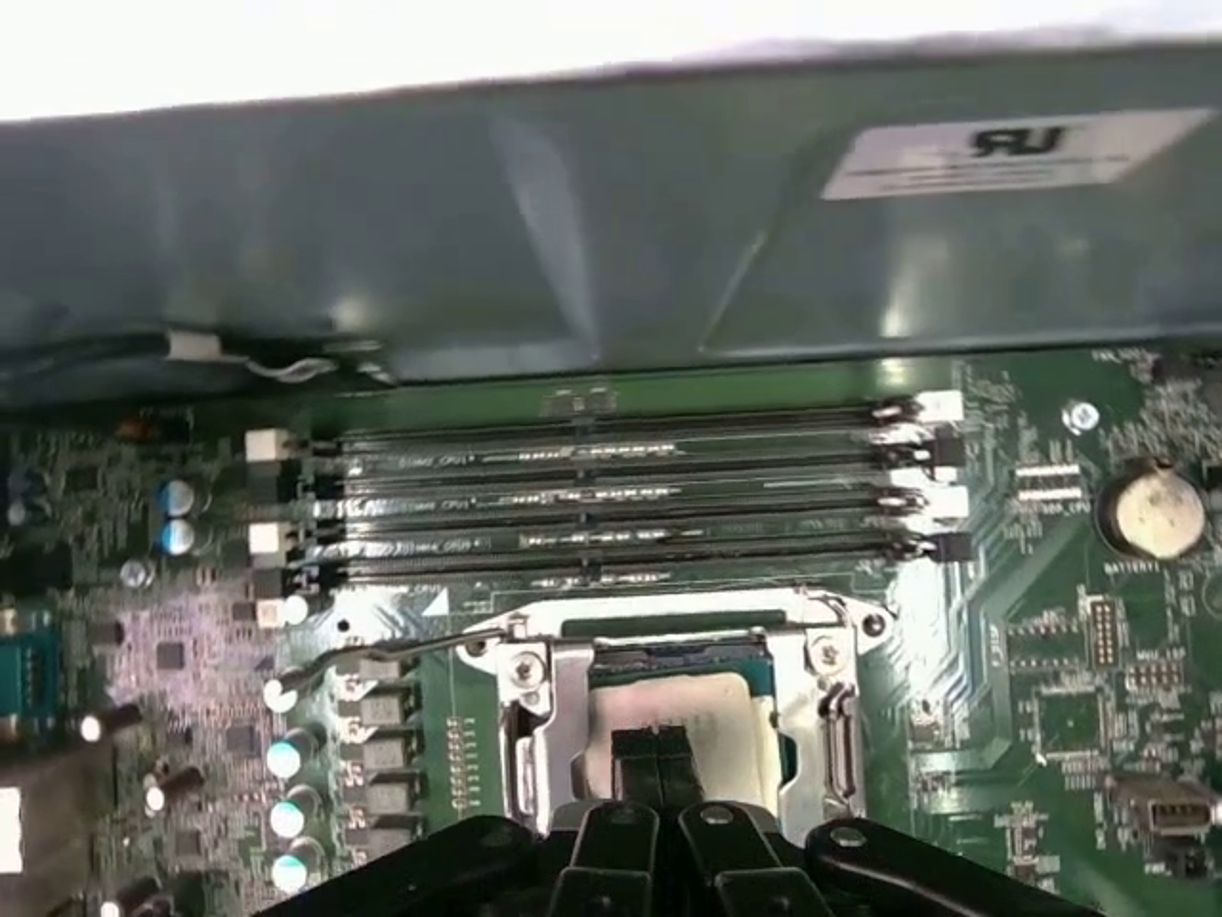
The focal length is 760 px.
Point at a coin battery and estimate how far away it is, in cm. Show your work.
Location: (1150, 512)
Opposite edges: (1154, 469), (1154, 556)
Apparent span = 556 − 469 = 87 px
Real span ≈ 2.0 cm
Depth = focal length × real span ÷ apparent span = 760 × 2.0 ÷ 87 = 17.5 cm
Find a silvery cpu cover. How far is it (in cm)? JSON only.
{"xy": [531, 734], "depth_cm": 17.3}
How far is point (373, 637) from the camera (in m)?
0.181
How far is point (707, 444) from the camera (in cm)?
17.9
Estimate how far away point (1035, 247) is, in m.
0.102
